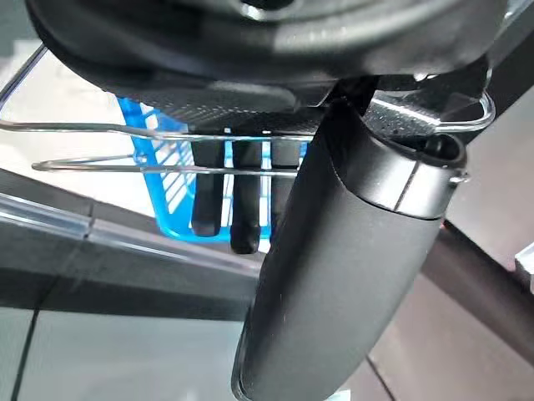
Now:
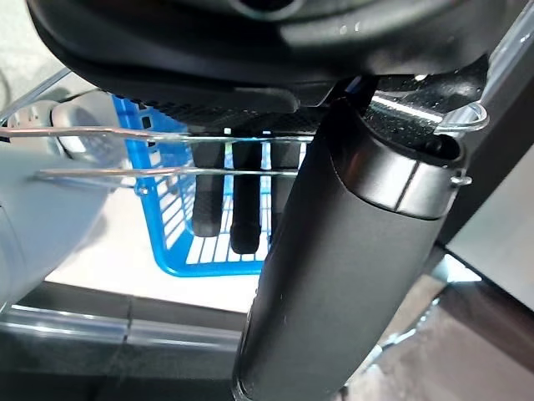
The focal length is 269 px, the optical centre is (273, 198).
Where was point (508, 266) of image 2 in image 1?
[515, 209]
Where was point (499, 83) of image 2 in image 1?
out of view
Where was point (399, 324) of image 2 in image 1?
hidden
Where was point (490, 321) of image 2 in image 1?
[480, 266]
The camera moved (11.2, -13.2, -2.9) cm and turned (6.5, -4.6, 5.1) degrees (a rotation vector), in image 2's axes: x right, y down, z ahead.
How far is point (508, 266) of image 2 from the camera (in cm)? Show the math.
In image 1: (515, 209)
Lens distortion: small
Without the rotation = (515, 209) rotated by (-6.5, 4.6, -5.1) degrees = (561, 217)
Parallax in x = 561 - 508 = 53 px
Pixels from centre = 561 - 273 = 288 px
Depth = (focal length * move right - pixels from centre * move ahead) / parallax = (269 * 11.2 - 288 * (-2.9)) / 53 = (3012.8 - (-835.2)) / 53 = 3848 / 53 = 72.6 cm
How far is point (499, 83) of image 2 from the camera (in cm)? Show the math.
In image 1: out of view, so can't triangulate
Depth by eye ≈ 63.7 cm
